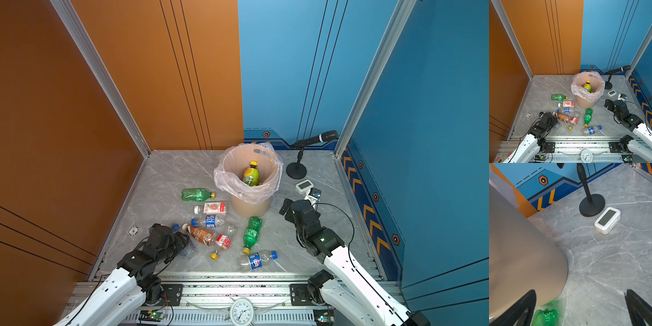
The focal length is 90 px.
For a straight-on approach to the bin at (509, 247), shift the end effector 10.4 cm left and 1.9 cm up.
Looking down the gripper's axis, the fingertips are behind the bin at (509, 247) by 5.8 cm.
